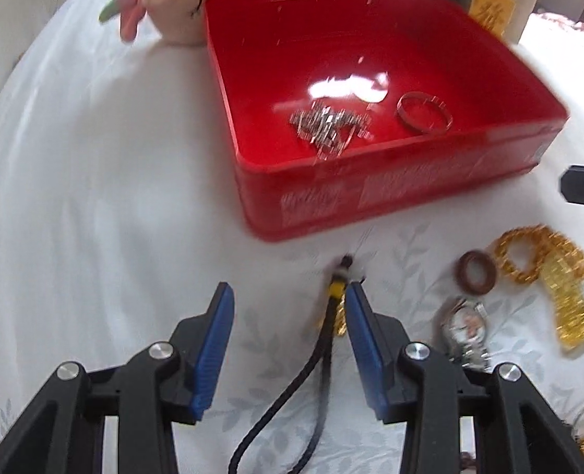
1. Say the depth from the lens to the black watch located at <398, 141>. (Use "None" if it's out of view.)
None
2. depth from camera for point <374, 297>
Point <374, 297> sits about 17.8cm away.
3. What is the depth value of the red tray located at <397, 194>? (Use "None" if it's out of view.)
It's about 18.0cm away.
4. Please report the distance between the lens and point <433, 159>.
Its depth is about 15.9cm.
